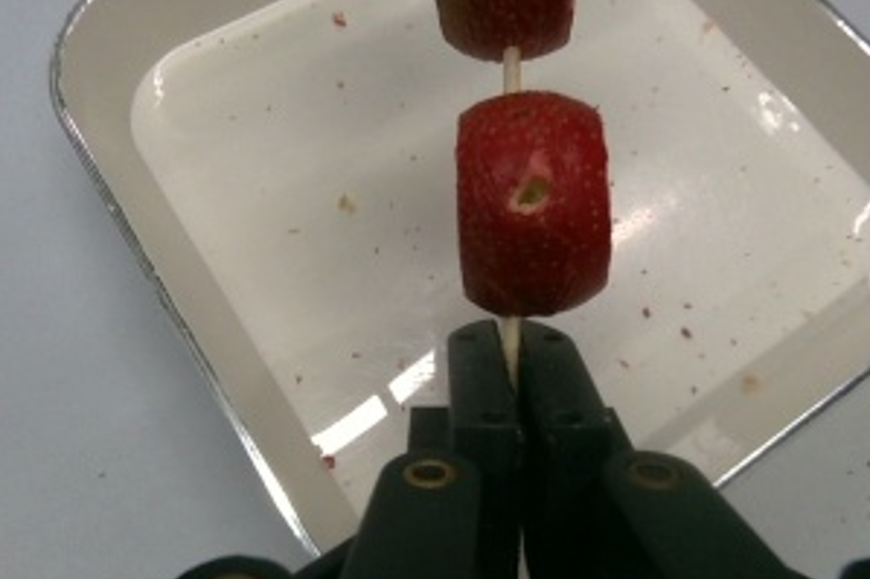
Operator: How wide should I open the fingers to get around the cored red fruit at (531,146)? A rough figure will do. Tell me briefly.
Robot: roughly 18 mm
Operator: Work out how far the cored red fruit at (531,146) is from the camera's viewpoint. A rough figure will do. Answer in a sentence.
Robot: The cored red fruit at (531,146) sits about 74 mm away.
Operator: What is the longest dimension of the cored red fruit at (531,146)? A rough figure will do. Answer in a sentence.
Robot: I'd guess 27 mm.
